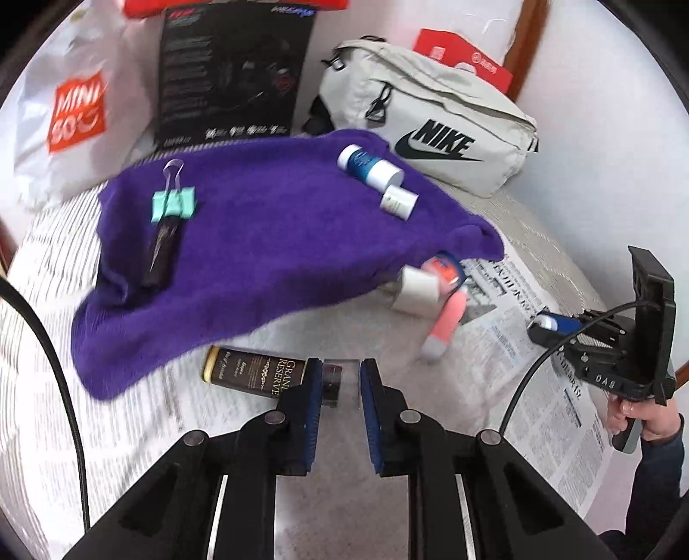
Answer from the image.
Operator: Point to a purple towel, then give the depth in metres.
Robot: (267, 241), 0.20m
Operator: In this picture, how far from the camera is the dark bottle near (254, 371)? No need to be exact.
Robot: 0.13m.
